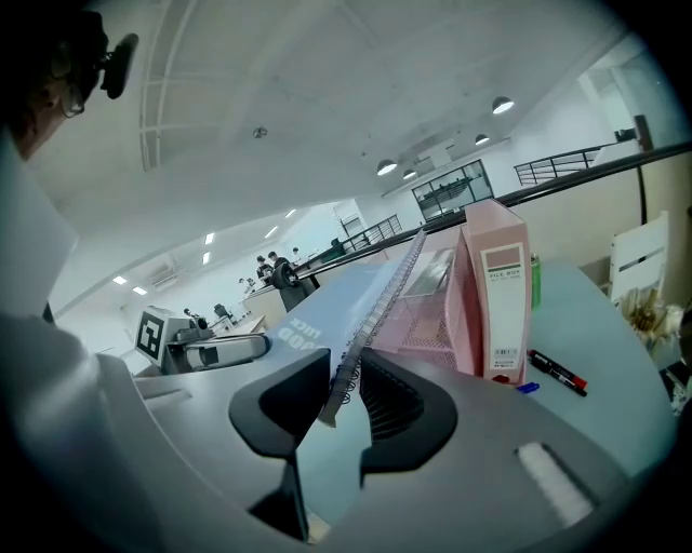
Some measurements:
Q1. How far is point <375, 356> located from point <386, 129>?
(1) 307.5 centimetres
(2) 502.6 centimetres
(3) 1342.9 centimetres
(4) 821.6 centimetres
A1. (2) 502.6 centimetres

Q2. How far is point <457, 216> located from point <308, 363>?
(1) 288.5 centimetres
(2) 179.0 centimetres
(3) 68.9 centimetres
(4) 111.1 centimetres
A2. (3) 68.9 centimetres

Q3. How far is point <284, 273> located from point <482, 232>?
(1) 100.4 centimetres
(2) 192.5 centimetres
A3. (1) 100.4 centimetres

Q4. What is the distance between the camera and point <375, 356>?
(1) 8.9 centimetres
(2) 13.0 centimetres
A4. (1) 8.9 centimetres

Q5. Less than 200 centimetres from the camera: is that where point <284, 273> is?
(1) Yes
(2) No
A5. (1) Yes

